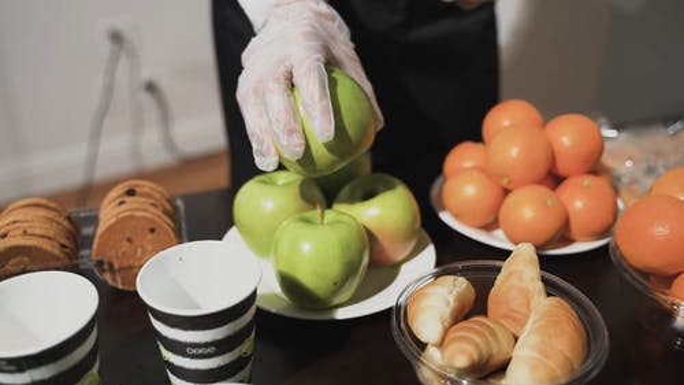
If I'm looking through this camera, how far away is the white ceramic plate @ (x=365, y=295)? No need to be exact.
33 in
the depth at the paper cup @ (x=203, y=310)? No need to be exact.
27 in
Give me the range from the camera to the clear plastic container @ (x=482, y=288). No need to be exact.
32 in
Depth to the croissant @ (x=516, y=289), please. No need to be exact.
30 in
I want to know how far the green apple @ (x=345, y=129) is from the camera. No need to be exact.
32 in
